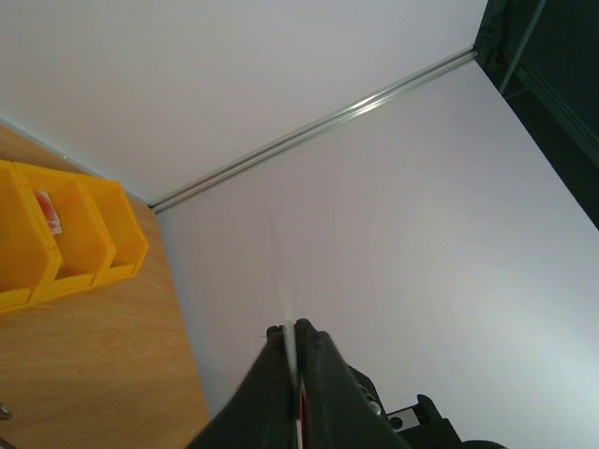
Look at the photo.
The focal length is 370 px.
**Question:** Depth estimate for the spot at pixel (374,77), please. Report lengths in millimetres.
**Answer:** 896 millimetres

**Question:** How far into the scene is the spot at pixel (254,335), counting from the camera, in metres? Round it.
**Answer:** 0.84 metres

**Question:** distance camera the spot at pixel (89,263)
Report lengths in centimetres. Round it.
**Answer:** 57 centimetres

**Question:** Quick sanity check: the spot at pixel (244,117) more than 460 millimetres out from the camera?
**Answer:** yes

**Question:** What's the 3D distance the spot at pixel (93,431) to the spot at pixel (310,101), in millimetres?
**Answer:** 763 millimetres

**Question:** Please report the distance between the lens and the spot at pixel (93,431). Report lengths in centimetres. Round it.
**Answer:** 49 centimetres

